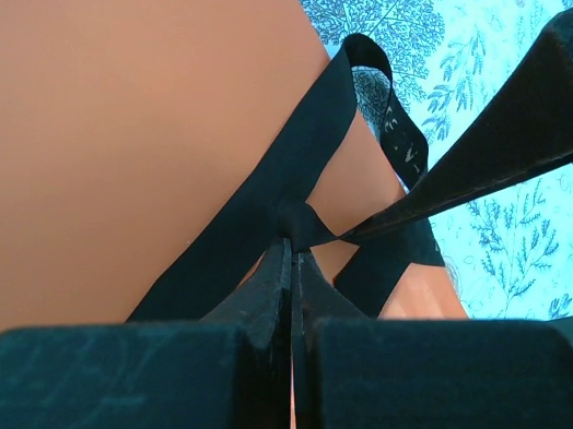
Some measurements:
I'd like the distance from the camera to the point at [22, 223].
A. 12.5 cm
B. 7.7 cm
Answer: A. 12.5 cm
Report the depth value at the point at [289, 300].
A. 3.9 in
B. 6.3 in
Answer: A. 3.9 in
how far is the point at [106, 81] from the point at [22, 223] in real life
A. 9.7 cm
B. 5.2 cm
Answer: B. 5.2 cm
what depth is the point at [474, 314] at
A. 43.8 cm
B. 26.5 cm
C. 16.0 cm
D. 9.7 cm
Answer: B. 26.5 cm
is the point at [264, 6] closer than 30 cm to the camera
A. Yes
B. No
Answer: A. Yes
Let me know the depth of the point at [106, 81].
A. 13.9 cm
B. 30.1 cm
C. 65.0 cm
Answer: A. 13.9 cm
